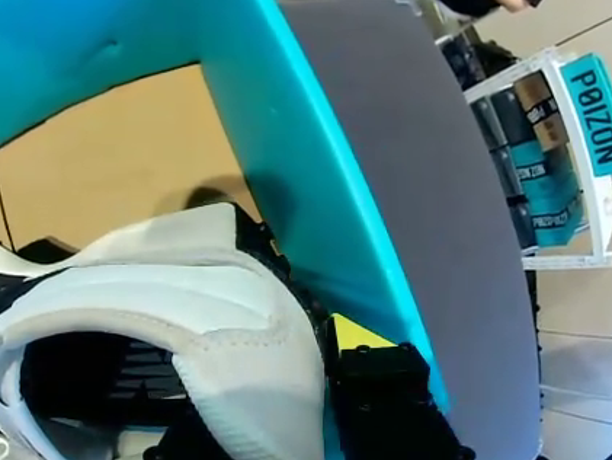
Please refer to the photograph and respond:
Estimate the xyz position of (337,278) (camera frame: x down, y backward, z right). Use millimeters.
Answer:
(26, -164, 17)

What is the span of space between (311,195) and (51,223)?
0.203m

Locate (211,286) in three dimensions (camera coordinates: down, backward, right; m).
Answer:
(0.015, -0.077, -0.025)

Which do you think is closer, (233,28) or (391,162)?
(233,28)

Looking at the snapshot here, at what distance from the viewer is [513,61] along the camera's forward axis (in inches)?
48.63

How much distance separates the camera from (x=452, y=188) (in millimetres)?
321

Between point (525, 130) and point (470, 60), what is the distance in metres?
0.418

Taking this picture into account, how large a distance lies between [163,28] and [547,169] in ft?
4.080

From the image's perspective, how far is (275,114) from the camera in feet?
0.461

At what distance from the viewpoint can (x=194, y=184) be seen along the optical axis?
0.221 m

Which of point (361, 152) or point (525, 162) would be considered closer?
point (361, 152)

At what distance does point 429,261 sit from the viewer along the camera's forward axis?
0.301 meters

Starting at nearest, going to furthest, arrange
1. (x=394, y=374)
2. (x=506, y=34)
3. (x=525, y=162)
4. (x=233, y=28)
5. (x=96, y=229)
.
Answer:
(x=394, y=374)
(x=233, y=28)
(x=96, y=229)
(x=525, y=162)
(x=506, y=34)

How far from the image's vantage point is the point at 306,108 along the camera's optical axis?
0.115 meters

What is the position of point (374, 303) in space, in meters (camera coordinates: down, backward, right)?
(0.035, -0.139, 0.032)

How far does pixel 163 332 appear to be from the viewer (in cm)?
6.4

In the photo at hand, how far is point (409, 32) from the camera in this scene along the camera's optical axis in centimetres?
32.2

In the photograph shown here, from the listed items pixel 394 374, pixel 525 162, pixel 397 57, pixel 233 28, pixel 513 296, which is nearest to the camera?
pixel 394 374

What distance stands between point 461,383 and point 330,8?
480 millimetres

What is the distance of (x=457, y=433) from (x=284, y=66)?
0.455 metres

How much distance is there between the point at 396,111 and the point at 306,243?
0.662 ft

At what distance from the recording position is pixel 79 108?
0.184 m

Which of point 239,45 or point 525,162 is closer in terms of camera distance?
point 239,45
